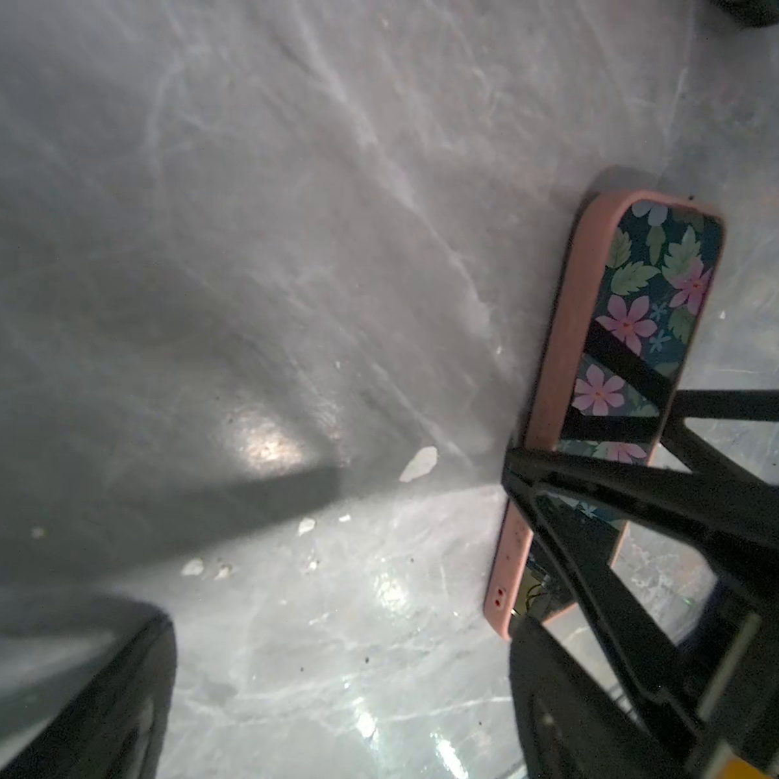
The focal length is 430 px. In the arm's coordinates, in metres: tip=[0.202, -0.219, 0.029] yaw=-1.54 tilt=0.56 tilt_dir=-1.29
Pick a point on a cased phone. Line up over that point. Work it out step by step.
Cased phone: pixel (631, 317)
Spot straight below the gripper: (298, 581)
Error right in the picture ≈ 0.110 m
Error up in the picture ≈ 0.057 m
Picture right, in the arm's axes = (cos(yaw), sin(yaw)) = (cos(-1.54), sin(-1.54)) = (0.031, -1.000)
Picture up, in the arm's axes = (-sin(yaw), cos(yaw)) = (1.000, 0.031)
Move = error right × picture right + error up × picture up = 0.110 × (0.031, -1.000) + 0.057 × (1.000, 0.031) = (0.060, -0.108) m
Target = tip + move = (0.202, -0.219) + (0.060, -0.108) = (0.262, -0.327) m
Length of the move = √(0.060² + (-0.108)²) = 0.124 m
Already lined up (within 0.02 m)? 0.124 ≥ 0.02, so no
